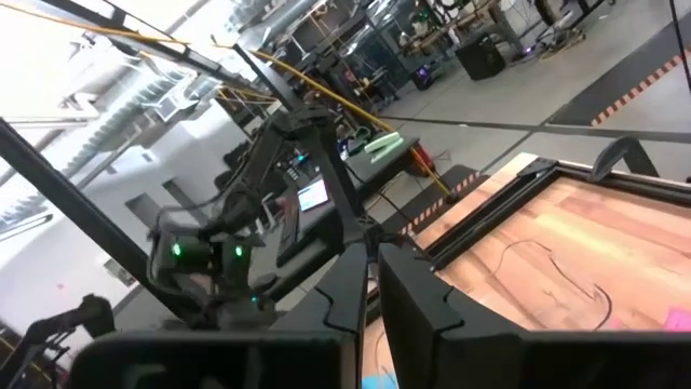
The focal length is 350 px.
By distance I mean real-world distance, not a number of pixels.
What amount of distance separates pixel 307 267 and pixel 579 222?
77.8 centimetres

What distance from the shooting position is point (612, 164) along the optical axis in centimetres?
58.9

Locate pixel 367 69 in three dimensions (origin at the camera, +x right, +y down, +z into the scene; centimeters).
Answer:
(38.5, -194.8, 534.1)

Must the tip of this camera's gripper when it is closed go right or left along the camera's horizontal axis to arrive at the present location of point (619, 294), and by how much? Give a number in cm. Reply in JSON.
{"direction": "right", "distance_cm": 32.9}

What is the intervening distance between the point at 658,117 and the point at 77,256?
5.381 metres

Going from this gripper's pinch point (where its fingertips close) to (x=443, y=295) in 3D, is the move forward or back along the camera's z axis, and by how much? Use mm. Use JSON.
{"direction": "back", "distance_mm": 39}

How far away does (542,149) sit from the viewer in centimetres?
282.9

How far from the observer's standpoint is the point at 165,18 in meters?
3.864

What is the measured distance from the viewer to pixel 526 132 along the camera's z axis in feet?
10.767

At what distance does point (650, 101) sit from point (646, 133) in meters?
0.447

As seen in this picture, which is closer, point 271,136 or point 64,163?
point 271,136

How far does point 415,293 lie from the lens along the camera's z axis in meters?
0.075

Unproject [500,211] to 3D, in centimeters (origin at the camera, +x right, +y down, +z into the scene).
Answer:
(32.4, 2.9, 71.4)

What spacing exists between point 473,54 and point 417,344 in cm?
597.9

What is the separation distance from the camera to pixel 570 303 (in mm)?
457

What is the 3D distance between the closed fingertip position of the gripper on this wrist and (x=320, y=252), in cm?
103.9

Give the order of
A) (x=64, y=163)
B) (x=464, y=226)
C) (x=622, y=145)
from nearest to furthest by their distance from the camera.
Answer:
(x=622, y=145) → (x=464, y=226) → (x=64, y=163)

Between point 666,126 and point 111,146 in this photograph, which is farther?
point 111,146

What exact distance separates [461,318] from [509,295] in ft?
1.793

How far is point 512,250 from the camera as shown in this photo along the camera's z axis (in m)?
0.617

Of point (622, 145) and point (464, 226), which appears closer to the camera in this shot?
point (622, 145)

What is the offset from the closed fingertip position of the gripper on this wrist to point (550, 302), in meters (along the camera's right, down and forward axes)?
(0.276, 0.126, 0.370)

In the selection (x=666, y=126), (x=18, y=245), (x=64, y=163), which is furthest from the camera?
(x=64, y=163)

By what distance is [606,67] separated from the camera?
322.1 centimetres

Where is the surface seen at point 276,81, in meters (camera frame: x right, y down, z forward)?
(-0.203, -0.358, 1.082)

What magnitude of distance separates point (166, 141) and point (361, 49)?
10.105 feet

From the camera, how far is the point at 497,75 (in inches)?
206.63
